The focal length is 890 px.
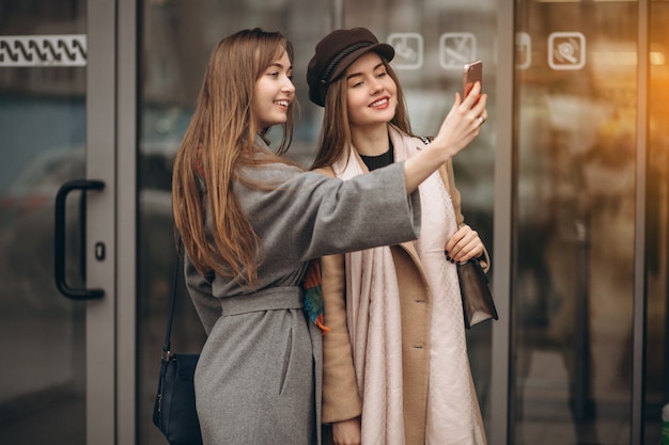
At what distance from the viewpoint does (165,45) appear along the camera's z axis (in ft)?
12.8

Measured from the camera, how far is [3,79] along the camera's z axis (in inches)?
158

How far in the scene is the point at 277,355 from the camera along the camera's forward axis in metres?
2.24

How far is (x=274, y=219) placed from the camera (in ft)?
7.15

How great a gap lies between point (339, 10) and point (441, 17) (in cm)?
44

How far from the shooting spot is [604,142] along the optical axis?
3.65m

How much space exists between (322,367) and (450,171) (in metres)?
0.72

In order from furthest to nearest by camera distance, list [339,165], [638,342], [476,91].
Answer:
[638,342] > [339,165] > [476,91]

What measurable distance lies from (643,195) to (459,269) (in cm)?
148

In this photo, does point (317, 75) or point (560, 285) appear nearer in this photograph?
point (317, 75)

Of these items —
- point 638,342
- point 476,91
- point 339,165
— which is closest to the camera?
point 476,91

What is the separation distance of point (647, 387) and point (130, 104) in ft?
8.20

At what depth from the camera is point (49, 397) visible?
13.1 ft

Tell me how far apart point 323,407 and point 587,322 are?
1.75 m

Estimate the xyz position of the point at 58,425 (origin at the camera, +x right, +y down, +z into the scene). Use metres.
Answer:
(-1.24, 0.91, 3.99)

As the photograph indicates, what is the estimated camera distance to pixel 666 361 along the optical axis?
145 inches

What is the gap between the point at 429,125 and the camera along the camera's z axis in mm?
3719

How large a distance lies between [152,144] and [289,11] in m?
0.84

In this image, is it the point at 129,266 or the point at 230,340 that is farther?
the point at 129,266

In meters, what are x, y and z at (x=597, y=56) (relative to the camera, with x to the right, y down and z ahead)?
(1.08, -0.68, 3.63)

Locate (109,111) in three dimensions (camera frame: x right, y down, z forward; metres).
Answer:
(-0.98, -0.49, 3.88)

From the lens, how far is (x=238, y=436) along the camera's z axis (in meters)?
2.22

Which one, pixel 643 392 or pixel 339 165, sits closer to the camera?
pixel 339 165
